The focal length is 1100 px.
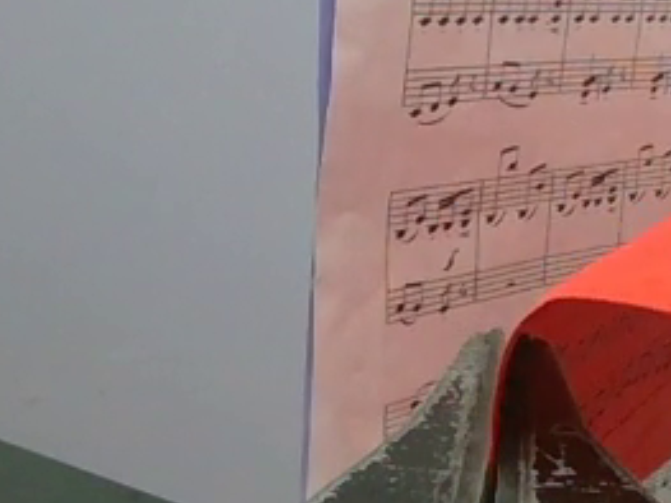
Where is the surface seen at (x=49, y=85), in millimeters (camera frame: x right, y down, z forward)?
(-146, -88, 618)

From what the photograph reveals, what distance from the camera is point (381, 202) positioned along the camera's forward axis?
21.7cm

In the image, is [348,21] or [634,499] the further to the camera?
[348,21]

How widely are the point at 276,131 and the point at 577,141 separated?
1.459 feet

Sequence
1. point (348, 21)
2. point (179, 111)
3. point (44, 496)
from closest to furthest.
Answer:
point (348, 21) → point (44, 496) → point (179, 111)

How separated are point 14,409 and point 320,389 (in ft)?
1.594

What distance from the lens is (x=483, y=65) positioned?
0.723 ft

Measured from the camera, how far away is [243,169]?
0.674m

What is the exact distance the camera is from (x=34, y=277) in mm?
650

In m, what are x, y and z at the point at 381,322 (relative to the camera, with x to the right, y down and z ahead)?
(0.010, 0.014, 0.225)

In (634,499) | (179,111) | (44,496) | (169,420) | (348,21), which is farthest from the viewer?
(169,420)

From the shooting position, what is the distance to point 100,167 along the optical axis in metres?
0.643

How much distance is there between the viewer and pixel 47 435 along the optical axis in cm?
68.1

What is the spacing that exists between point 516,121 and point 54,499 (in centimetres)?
37.4

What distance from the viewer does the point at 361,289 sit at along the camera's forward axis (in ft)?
0.723

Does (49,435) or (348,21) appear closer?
(348,21)

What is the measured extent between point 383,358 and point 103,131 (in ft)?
1.438

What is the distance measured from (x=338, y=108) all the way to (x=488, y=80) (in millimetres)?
36

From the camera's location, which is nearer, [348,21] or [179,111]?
[348,21]

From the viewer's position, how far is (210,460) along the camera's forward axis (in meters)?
0.729

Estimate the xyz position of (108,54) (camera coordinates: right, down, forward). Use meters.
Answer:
(-0.117, -0.106, 0.623)

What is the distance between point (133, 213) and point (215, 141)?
6.1 centimetres

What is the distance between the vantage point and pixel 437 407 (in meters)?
0.112
